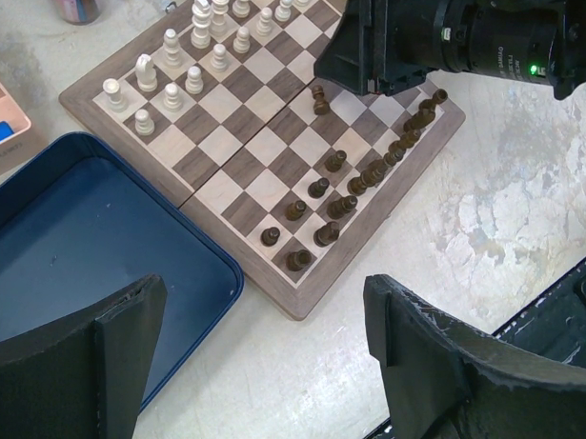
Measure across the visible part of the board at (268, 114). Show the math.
Real size ≈ 28.4 cm
Endpoints: (164, 18), (383, 220)
Size in pixels = √((383 − 164)² + (220 − 18)²) = 298 px
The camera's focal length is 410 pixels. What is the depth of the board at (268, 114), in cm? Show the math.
Depth = focal length × real size ÷ size in pixels = 410 × 28.4 ÷ 298 = 39.1 cm
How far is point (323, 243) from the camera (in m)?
0.363
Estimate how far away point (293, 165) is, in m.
0.382
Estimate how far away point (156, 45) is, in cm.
38.0
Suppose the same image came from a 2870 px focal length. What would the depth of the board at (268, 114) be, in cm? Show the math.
Depth = focal length × real size ÷ size in pixels = 2870 × 28.4 ÷ 298 = 273.5 cm
